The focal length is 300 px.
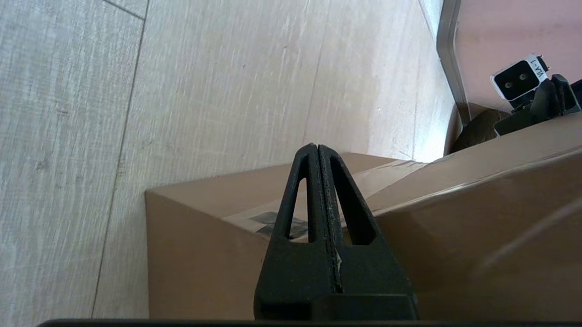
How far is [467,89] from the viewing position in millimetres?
854

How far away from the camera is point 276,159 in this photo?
30.5 cm

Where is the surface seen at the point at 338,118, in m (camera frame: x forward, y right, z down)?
(0.391, 0.063, -0.065)

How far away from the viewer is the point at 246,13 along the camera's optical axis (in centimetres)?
24.0

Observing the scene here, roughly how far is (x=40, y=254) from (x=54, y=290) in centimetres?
2.6

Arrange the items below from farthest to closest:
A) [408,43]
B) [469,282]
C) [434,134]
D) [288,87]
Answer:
[434,134]
[408,43]
[288,87]
[469,282]

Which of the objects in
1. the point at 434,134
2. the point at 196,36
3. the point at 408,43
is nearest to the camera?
the point at 196,36

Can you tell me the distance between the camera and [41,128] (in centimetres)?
15.2

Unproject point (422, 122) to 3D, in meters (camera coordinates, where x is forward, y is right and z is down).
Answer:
(0.717, 0.321, -0.111)

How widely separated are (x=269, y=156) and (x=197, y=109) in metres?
0.095

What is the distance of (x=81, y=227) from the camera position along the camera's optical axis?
17.5cm

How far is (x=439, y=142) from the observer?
895 millimetres

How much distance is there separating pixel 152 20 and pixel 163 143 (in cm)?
7.9

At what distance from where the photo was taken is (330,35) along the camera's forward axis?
0.343 m

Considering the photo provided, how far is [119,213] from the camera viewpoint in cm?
19.1

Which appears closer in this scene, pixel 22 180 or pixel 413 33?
pixel 22 180

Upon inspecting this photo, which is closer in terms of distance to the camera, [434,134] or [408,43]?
[408,43]

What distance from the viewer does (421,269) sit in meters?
0.117

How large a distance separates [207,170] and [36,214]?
0.359 ft

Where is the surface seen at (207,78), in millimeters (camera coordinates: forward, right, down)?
(224, -63, -68)

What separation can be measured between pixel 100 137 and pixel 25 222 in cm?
5.7

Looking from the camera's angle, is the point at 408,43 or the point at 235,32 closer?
the point at 235,32

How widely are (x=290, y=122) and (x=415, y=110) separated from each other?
0.451 metres
